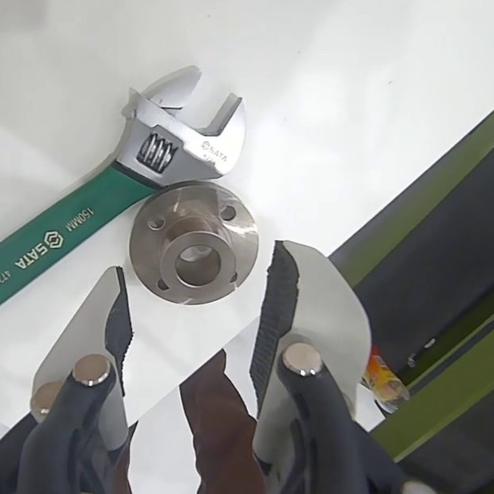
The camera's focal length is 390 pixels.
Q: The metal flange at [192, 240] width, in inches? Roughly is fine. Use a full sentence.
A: The true width of the metal flange at [192, 240] is 2 inches.
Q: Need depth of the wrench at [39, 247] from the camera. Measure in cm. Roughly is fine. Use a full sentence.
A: The wrench at [39, 247] lies at roughly 16 centimetres from the camera.
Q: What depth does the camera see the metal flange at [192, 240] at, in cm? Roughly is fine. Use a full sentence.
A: The metal flange at [192, 240] lies at roughly 15 centimetres from the camera.
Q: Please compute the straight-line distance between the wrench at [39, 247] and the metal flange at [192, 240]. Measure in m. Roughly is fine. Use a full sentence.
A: The straight-line distance between the wrench at [39, 247] and the metal flange at [192, 240] is 0.06 metres.
